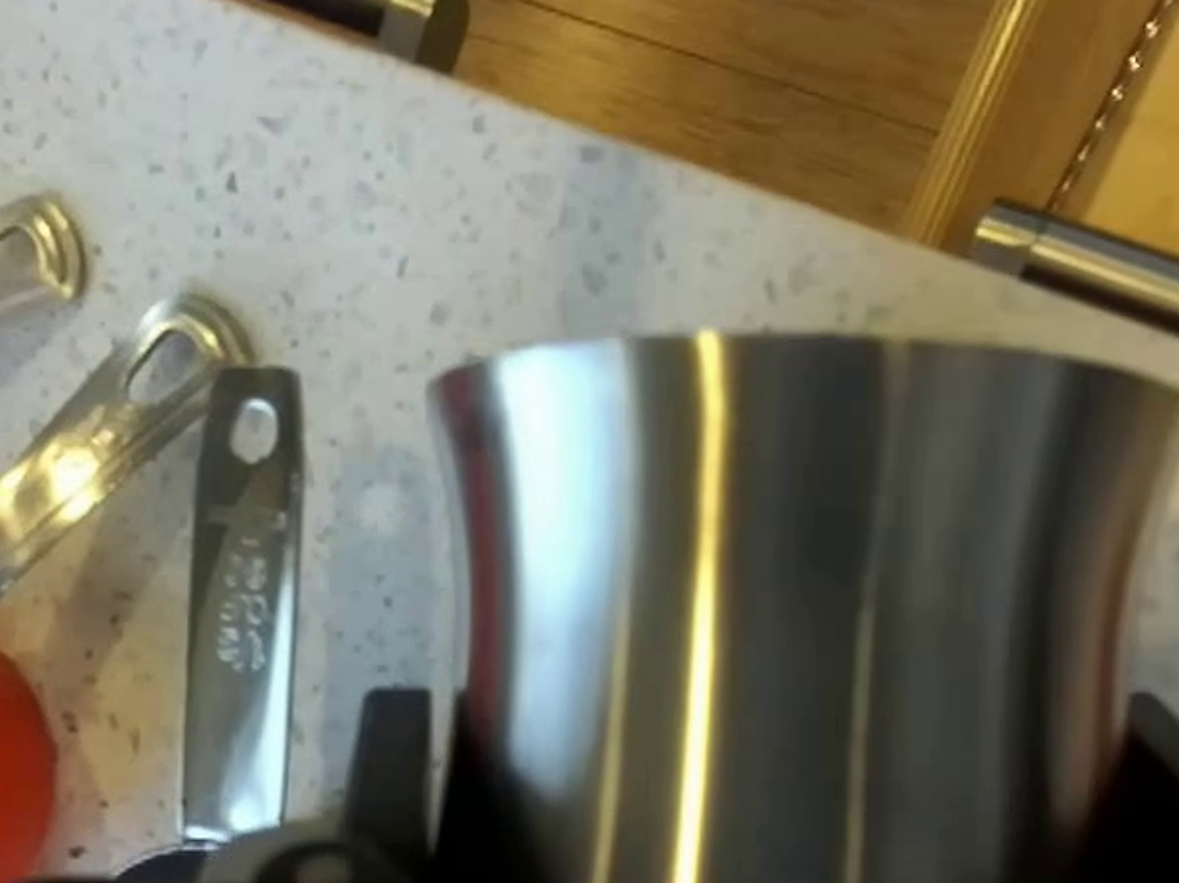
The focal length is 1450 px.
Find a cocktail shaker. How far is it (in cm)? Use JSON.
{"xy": [790, 530], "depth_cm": 11.8}
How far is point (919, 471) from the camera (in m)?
0.117
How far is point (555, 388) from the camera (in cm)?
12.6
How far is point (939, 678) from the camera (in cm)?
12.0
